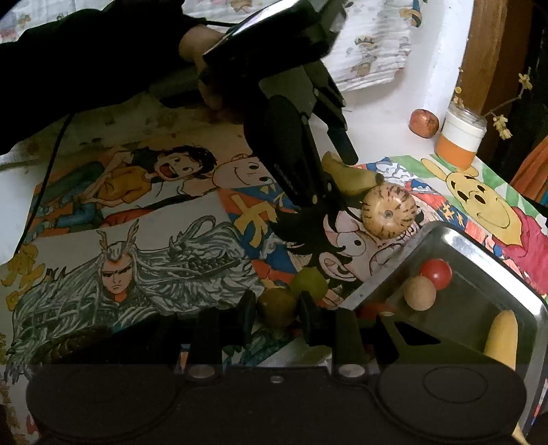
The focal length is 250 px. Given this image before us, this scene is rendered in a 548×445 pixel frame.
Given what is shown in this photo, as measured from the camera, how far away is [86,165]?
273 millimetres

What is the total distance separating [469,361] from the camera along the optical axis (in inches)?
1.94

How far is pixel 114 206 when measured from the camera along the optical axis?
0.236 metres

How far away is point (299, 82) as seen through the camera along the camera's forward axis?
0.171m

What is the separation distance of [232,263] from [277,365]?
0.296 ft

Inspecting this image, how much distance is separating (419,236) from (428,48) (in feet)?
1.518

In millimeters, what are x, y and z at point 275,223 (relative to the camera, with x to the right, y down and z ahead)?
(-1, -12, 238)

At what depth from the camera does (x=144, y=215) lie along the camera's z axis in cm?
22.8

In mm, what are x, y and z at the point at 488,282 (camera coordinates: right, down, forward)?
(223, 49, 197)

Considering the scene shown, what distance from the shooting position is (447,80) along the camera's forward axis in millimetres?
395

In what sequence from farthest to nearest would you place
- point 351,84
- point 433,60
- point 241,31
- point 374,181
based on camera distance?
point 433,60, point 351,84, point 374,181, point 241,31

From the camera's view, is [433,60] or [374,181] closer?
[374,181]

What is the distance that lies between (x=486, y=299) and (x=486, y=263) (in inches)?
1.84

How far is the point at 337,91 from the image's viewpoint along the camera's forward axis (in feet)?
0.743

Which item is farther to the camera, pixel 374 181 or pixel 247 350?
pixel 374 181

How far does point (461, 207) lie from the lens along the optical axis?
11.56 inches

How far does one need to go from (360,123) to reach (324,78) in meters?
0.280

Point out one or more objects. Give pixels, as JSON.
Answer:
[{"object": "black sleeve", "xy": [86, 58]}]
